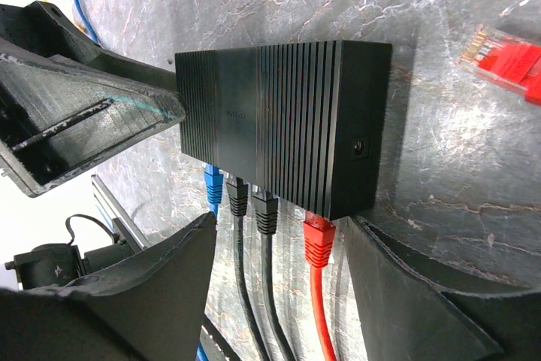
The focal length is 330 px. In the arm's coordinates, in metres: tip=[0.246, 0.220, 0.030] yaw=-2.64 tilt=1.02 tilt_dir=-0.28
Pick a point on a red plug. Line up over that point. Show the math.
Red plug: pixel (318, 239)
Where the gripper would land: (302, 212)
Error right in the image ~ 0.010 m
Error up in the image ~ -0.010 m
Image right, in the arm's axes = (cos(yaw), sin(yaw)) = (cos(-2.64), sin(-2.64)) = (-0.877, -0.481)
Image up, in the arm's axes = (-sin(yaw), cos(yaw)) = (0.481, -0.877)
Move = error right * image right + error up * image up = 0.010 * (-0.877, -0.481) + (-0.010) * (0.481, -0.877) = (-0.014, 0.004) m
New position = tip + move = (0.246, 0.220) + (-0.014, 0.004) = (0.232, 0.224) m
Distance to move = sqrt((-0.014)**2 + 0.004**2) = 0.015 m
Lined up already (within 0.02 m)? 0.015 < 0.02, so yes
